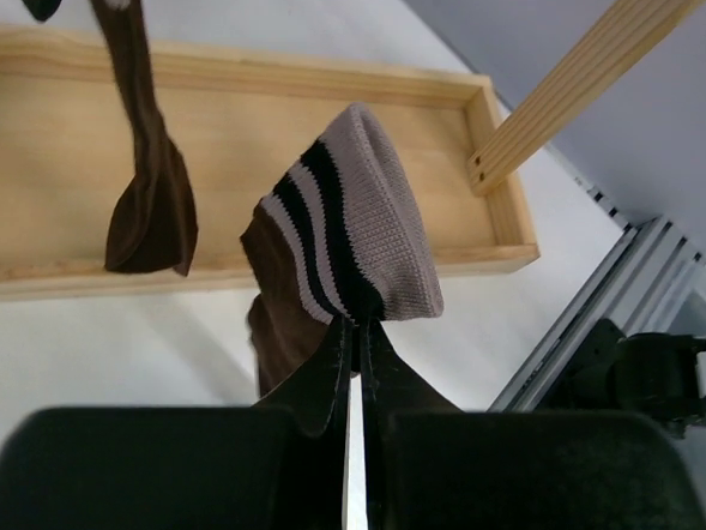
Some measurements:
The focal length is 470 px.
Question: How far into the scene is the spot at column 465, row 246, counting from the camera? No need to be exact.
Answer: 52 cm

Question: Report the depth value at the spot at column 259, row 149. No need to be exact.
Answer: 49 cm

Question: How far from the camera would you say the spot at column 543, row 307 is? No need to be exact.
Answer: 53 cm

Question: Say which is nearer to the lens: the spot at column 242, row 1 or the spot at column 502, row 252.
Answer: the spot at column 502, row 252

